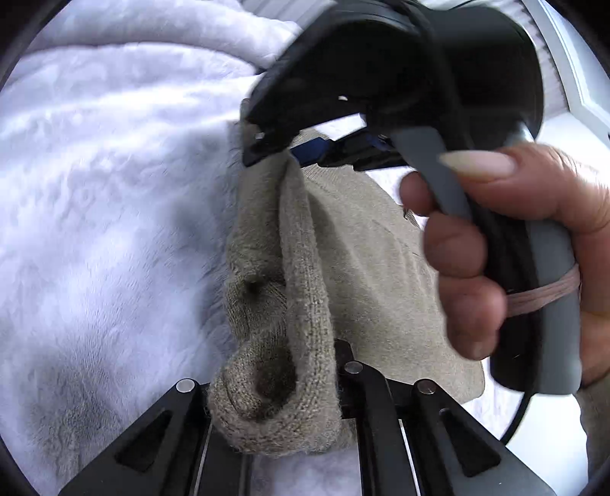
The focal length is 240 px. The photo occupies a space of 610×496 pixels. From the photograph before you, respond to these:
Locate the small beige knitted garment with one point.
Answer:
(343,267)

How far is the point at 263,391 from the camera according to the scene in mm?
69

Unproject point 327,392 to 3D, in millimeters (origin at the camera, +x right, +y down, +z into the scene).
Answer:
(6, 41, 65)

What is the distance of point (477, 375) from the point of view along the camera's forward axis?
0.297 m

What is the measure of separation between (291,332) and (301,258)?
0.096 feet

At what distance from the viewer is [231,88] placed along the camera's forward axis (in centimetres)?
20.9

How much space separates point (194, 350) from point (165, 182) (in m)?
0.096

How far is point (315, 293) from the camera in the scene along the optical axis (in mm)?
86

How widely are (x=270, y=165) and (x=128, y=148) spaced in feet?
0.310

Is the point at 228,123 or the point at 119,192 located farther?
the point at 228,123

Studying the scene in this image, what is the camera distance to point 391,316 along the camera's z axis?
197 millimetres

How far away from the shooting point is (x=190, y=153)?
13.8 centimetres

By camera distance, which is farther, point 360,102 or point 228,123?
point 228,123

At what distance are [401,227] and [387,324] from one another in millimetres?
168

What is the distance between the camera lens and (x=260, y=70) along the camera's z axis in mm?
280

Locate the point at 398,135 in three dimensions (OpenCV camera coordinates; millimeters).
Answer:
(32, -43, 70)

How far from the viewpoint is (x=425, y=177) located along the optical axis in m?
0.066

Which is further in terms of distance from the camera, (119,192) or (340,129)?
(340,129)
